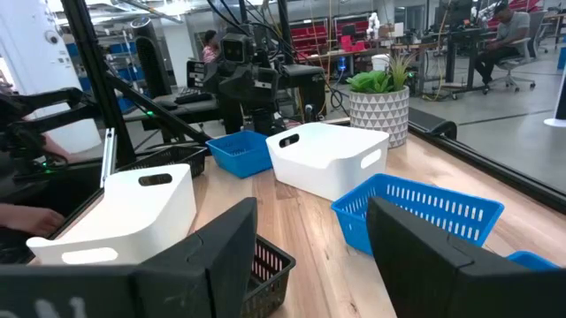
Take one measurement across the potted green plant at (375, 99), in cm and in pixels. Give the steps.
Physical size: about 12.9 cm
Endpoints: (349, 98), (408, 102)
Size in pixels = sqrt((408 - 349)^2 + (102 - 98)^2) = 59 px
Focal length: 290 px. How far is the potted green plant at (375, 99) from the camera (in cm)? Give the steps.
Distance = focal length * physical size / size in pixels = 290 * 12.9 / 59 = 63.4 cm
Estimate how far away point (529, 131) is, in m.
2.665
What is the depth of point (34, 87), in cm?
268.2
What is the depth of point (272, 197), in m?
0.480
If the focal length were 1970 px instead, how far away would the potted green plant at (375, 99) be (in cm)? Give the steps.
Distance = focal length * physical size / size in pixels = 1970 * 12.9 / 59 = 430.7 cm
